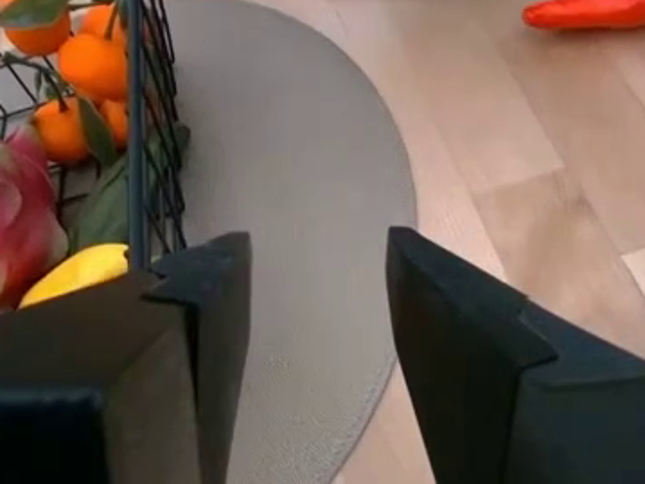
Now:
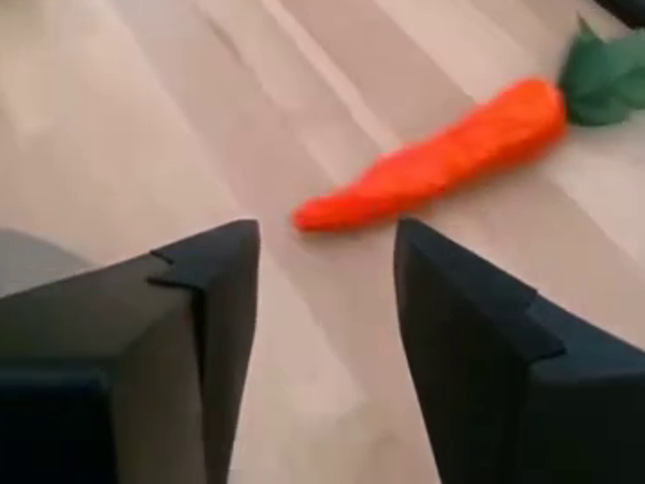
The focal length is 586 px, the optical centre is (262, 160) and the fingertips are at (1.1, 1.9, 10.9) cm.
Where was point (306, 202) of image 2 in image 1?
[538, 4]
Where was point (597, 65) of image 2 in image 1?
out of view
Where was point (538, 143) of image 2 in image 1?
out of view
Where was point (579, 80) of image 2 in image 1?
out of view
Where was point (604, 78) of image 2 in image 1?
out of view
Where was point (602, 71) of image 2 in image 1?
out of view
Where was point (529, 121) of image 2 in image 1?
out of view
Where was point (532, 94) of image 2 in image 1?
out of view
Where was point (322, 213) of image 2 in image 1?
[552, 16]
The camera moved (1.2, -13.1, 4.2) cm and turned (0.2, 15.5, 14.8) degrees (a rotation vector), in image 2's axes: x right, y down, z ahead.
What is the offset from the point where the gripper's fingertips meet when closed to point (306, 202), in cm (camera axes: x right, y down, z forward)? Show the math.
Same point in image 1: (538, 4)
Lens distortion: small
With the camera's turn undone = (538, 4) rotated by (-0.2, -15.5, -14.8) degrees = (320, -23)
Parallax in y = -23 - 202 = -225 px
Pixels from centre = -23 - 160 = -183 px
Depth = (focal length * move down - pixels from centre * move ahead) / parallax = (586 * (-13.1) - (-183) * 4.2) / (-225) = (-7676.6 - (-768.6)) / (-225) = -6908 / (-225) = 30.7 cm
Right of the camera = (x - centre x) * depth / focal length = (306 - 262) * 30.7 / 586 = 2.3 cm
Down from the camera = (y - centre y) * depth / focal length = (202 - 160) * 30.7 / 586 = 2.2 cm
Offset = (right, down, depth) - fingertips = (2.3, 2.2, 30.7) - (1.1, 1.9, 10.9) = (1.2, 0.3, 19.8) cm
Between the fingers? no
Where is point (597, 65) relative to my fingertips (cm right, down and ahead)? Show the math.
Same point in image 1: out of view, so can't triangulate
Depth by eye ≈ 28.6 cm
Right of the camera ≈ 16.5 cm
Down from the camera ≈ -4.7 cm
Offset = (right, down, depth) - fingertips = (16.5, -4.7, 28.6) - (1.1, 1.9, 10.9) = (15.4, -6.6, 17.7) cm
Between the fingers? no
